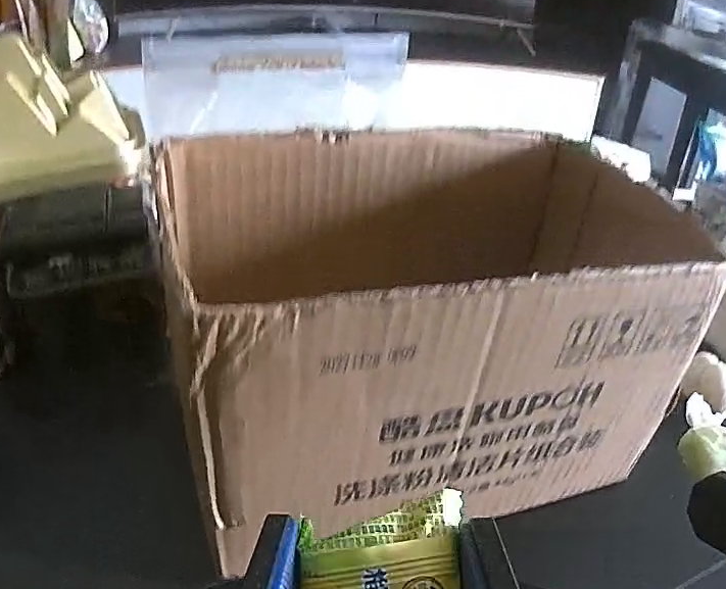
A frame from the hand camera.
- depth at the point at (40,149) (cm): 39.5
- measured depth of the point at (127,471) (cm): 30.9
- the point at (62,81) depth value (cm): 41.7
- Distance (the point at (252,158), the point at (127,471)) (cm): 17.5
